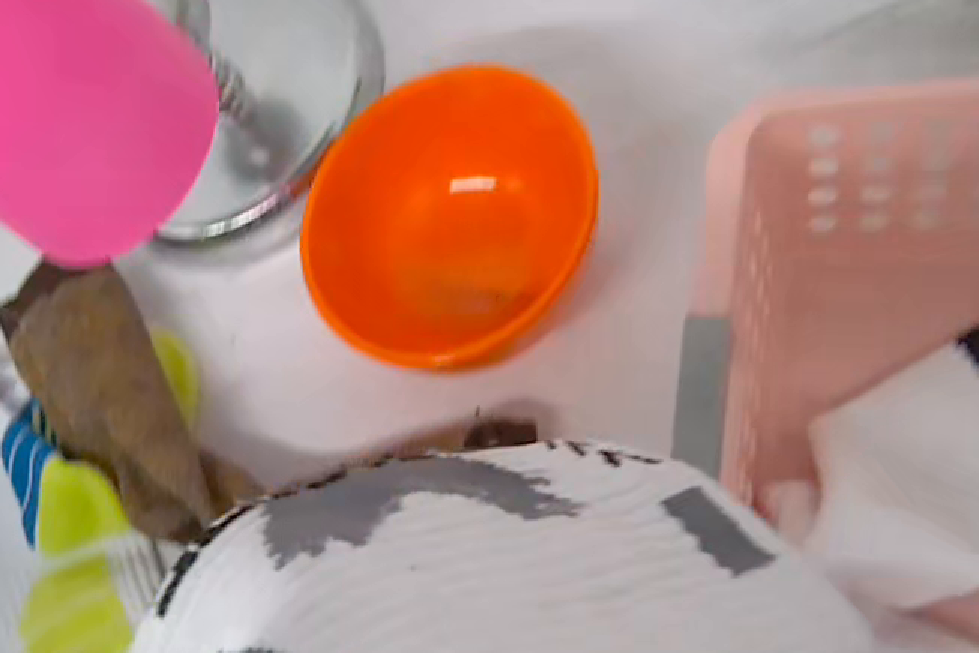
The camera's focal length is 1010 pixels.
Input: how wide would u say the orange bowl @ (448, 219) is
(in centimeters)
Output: 10.0 centimeters wide.
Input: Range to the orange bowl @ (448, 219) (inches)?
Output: Approximately 15.7 inches.
